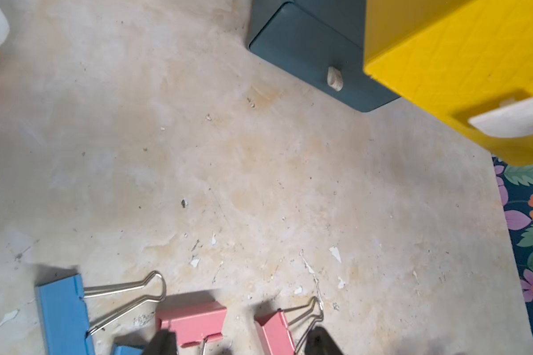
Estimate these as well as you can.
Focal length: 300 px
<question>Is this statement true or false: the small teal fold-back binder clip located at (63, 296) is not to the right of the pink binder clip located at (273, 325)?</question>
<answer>true</answer>
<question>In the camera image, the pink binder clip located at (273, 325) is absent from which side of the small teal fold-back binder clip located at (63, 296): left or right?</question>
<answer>left</answer>
